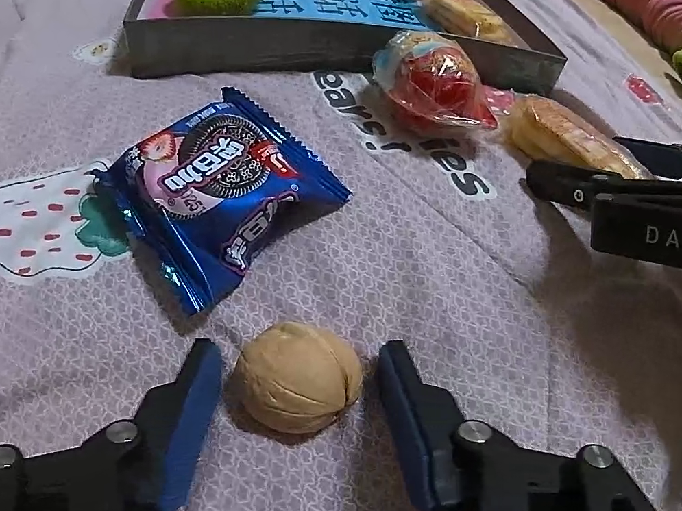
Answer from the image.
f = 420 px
Of the tan walnut located at column 300, row 377 and the blue Oreo packet located at column 221, row 190, the more compact one in real life is the tan walnut.
The way the tan walnut located at column 300, row 377 must go, vertically in the frame, to land at the blue Oreo packet located at column 221, row 190 is up.
In order to be centred horizontally, the blue Oreo packet located at column 221, row 190 would have to be shifted to the right.
